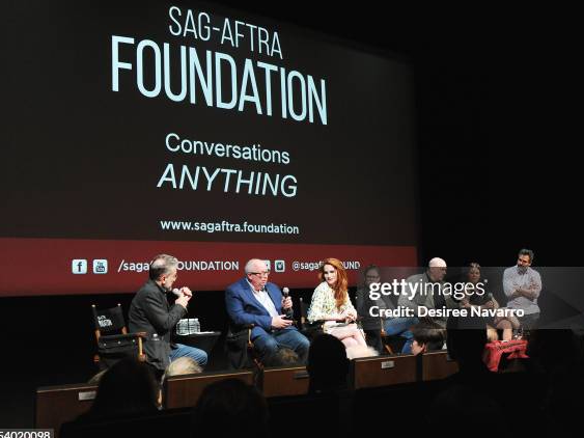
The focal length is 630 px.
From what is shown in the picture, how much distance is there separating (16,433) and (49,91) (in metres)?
2.45

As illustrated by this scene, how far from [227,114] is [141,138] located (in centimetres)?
82

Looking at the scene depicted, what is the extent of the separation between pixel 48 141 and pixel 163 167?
2.90 feet

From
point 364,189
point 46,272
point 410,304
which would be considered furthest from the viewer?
point 364,189

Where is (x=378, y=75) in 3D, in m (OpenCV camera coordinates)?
(0.89, -1.49, 6.54)

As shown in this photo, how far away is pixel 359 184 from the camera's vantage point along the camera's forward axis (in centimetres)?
621

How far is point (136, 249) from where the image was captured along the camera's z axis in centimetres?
478

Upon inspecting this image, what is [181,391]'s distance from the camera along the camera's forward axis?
2589 mm

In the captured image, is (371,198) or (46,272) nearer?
(46,272)

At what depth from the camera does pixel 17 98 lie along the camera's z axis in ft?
14.4

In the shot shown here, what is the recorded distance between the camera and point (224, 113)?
5.37m

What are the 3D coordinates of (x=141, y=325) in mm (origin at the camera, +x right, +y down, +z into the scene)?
(-975, 689, 4092)

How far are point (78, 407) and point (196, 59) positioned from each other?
135 inches

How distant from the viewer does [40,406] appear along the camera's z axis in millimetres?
2461

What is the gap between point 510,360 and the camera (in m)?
4.56

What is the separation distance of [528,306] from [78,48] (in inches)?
179

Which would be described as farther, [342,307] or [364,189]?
[364,189]

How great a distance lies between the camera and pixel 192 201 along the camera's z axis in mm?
5097

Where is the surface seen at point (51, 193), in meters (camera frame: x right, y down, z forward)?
(-1.70, -0.18, 4.46)

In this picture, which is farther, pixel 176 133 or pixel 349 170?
pixel 349 170

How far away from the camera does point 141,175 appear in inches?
192

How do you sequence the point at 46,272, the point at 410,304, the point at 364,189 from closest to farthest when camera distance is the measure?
the point at 46,272 → the point at 410,304 → the point at 364,189

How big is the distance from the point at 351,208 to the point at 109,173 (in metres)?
2.39
